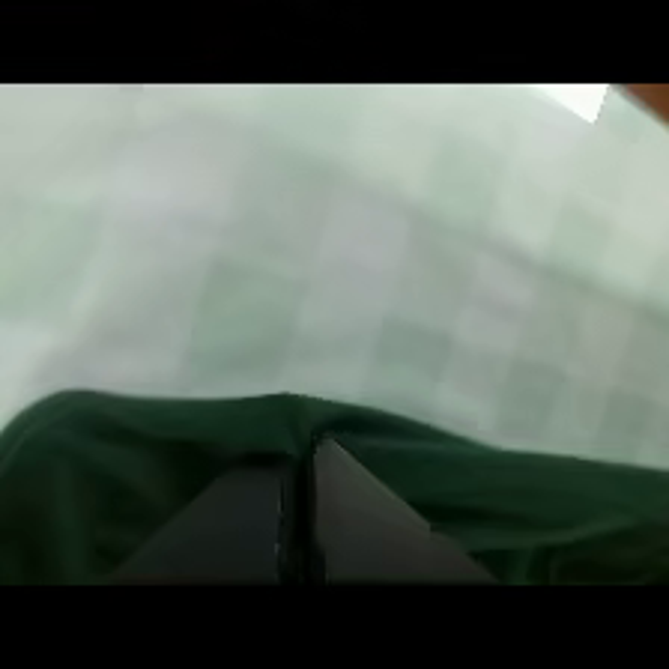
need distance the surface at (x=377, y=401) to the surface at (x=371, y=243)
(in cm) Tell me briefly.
A string stretched from the surface at (x=377, y=401) to the surface at (x=371, y=243) would measure 6.3 cm.

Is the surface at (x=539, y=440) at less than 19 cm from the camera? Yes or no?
no

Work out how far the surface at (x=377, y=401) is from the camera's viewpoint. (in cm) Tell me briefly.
Relative to the camera, the surface at (x=377, y=401) sits at a depth of 29.0 cm.

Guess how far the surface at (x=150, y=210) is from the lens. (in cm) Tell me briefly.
In this image, the depth of the surface at (x=150, y=210) is roughly 23.3 cm.

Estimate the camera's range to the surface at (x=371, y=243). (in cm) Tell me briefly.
In camera coordinates, the surface at (x=371, y=243) has a depth of 27.8 cm.

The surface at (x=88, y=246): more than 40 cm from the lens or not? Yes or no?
no

